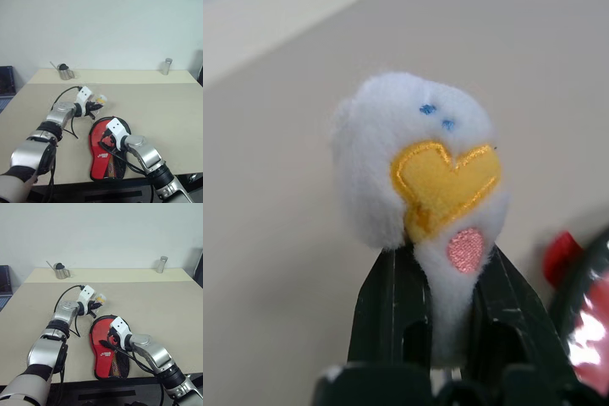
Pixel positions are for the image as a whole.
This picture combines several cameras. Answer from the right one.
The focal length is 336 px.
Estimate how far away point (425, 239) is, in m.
0.07
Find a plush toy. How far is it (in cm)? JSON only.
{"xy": [423, 169], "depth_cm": 7.0}
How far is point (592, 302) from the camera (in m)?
0.15
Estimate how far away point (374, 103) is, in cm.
7.6
